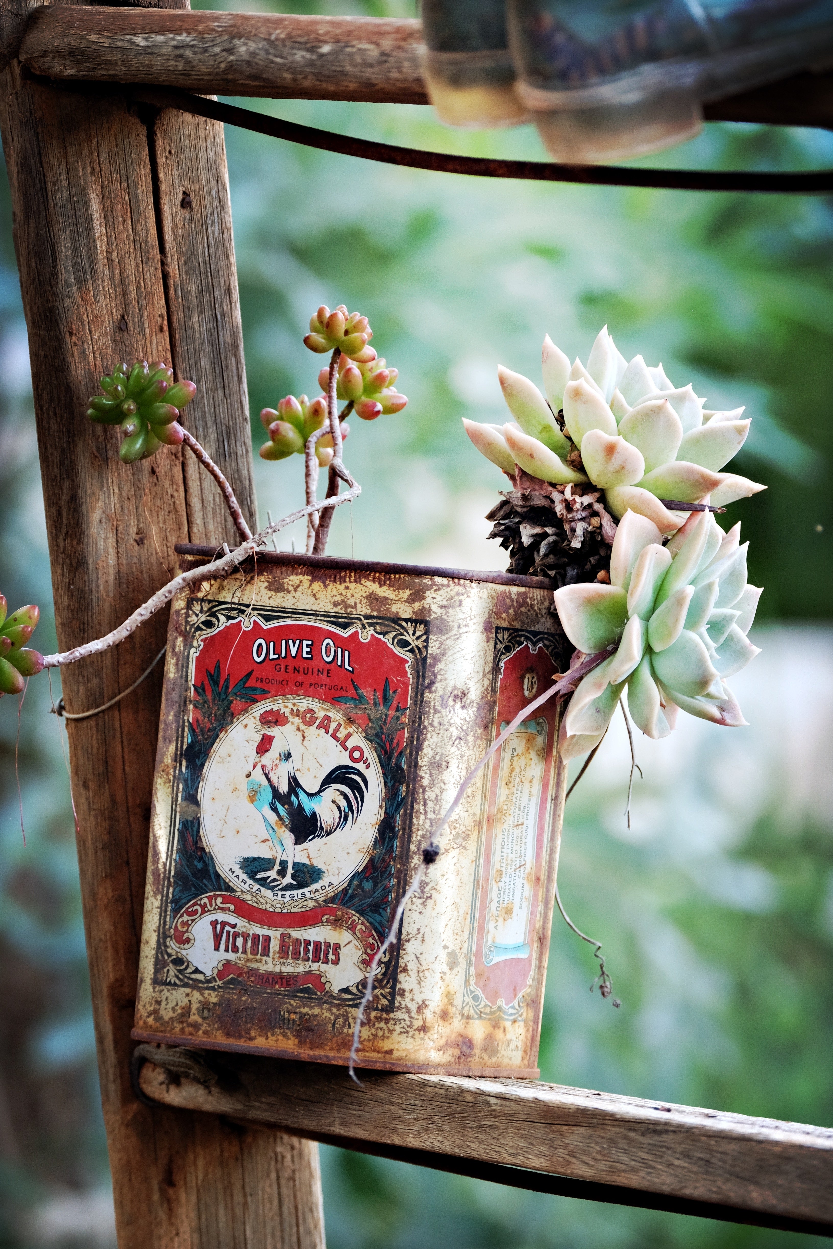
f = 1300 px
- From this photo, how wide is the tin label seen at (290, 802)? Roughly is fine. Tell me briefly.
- Approximately 0.08 metres.
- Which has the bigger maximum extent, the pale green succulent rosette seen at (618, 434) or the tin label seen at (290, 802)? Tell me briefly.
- bigger is the tin label
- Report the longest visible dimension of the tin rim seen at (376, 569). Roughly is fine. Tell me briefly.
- Roughly 0.13 metres at its longest.
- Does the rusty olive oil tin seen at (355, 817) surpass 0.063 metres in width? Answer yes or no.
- Yes
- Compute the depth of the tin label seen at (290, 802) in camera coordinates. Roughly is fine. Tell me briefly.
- Depth: 0.45 metres.
